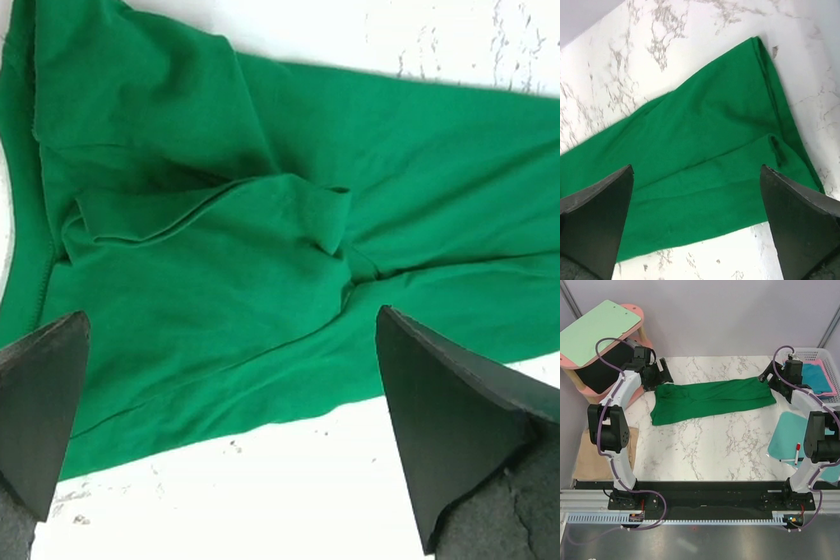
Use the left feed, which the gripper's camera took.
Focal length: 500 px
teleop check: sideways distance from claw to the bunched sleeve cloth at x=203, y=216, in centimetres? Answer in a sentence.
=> The side offset from the fingertips to the bunched sleeve cloth at x=203, y=216 works out to 1.4 centimetres to the left.
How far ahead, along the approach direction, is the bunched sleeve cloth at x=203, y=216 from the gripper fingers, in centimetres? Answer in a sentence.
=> In the gripper's forward direction, the gap from the tips to the bunched sleeve cloth at x=203, y=216 measures 9.5 centimetres.
